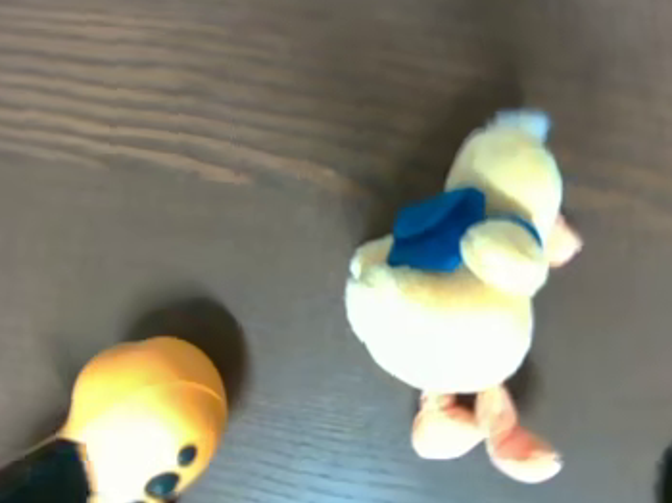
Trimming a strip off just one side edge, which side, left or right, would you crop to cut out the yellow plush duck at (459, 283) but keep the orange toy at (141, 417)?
right
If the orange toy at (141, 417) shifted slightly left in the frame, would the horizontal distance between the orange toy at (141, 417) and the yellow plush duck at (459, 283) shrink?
no
